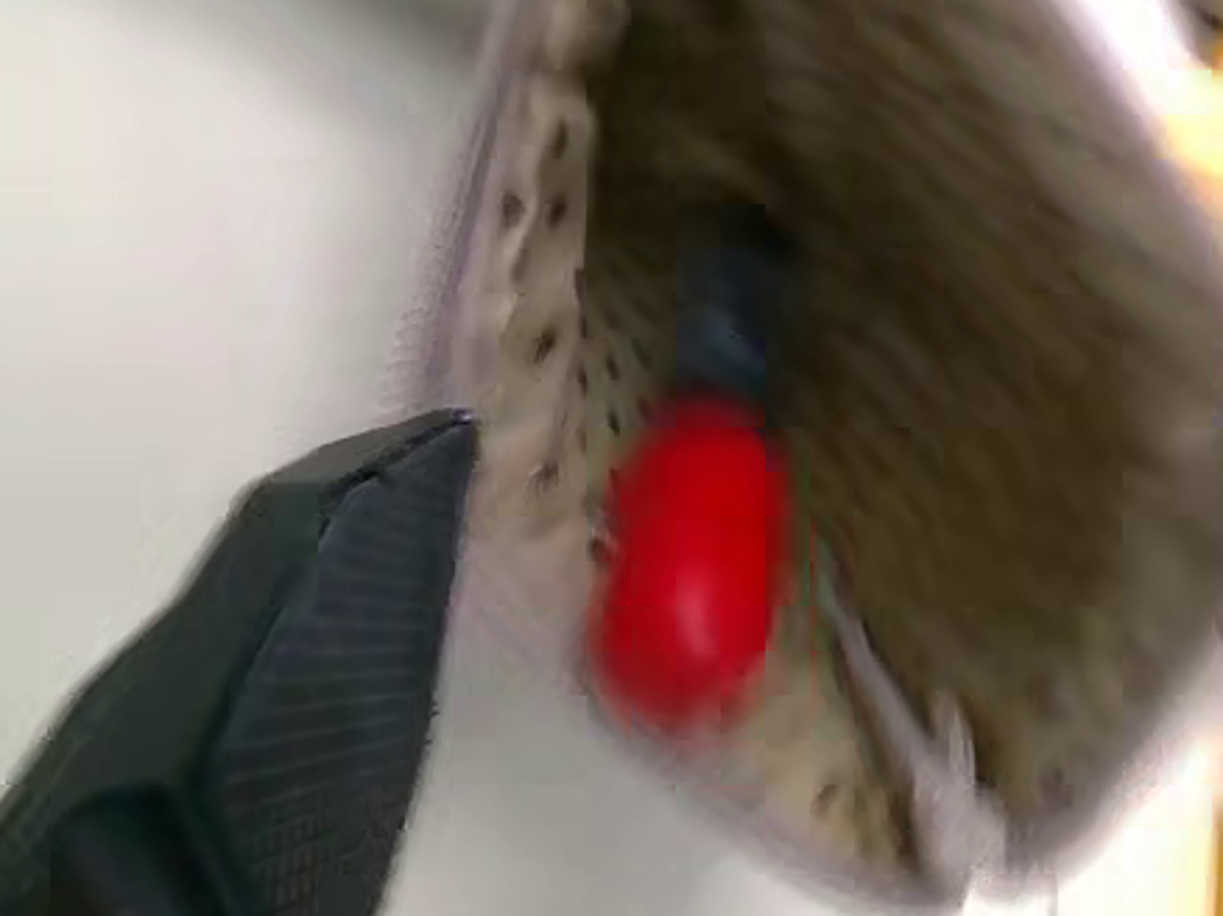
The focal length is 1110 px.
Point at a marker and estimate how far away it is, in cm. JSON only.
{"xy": [691, 548], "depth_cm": 11.0}
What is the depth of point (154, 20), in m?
0.136
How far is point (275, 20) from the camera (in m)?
0.149
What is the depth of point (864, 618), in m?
0.154
